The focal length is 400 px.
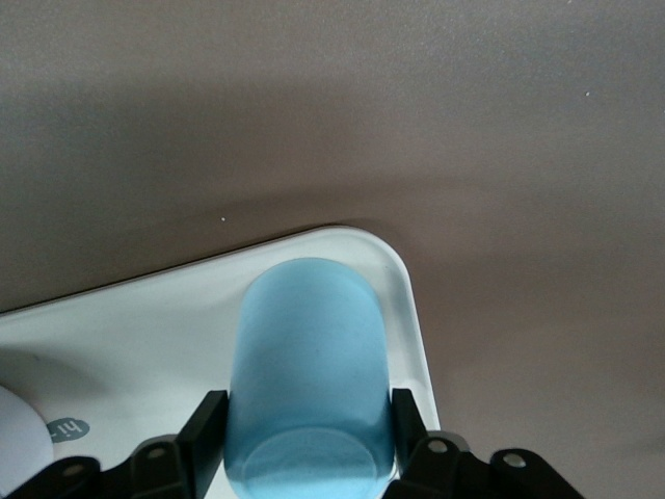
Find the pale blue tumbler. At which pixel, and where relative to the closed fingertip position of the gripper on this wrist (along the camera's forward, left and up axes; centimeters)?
[309,384], offset (-3.9, -0.2, 2.2)

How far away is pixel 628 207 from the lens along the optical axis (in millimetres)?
192

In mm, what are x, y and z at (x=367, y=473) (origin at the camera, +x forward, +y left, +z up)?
(123, -10, -67)

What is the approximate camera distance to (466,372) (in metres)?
0.225

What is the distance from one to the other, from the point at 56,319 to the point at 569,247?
25.4 centimetres

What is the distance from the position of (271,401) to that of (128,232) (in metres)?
0.109

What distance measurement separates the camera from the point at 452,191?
0.183 m

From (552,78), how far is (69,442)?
30.3cm

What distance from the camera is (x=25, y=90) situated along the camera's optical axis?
0.509 ft

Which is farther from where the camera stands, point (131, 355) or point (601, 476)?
point (601, 476)

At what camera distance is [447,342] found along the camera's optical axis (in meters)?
0.216

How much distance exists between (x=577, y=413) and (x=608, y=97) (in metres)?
0.183

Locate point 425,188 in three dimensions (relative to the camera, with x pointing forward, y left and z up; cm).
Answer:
(18.1, -4.0, 2.9)

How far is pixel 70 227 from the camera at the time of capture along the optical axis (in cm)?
17.8

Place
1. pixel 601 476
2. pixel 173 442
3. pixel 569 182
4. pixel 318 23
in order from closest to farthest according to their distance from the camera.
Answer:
pixel 173 442, pixel 318 23, pixel 569 182, pixel 601 476

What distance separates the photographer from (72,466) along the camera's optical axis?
103 millimetres

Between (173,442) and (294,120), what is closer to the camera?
(173,442)

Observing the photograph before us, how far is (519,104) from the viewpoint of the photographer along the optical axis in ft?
0.555
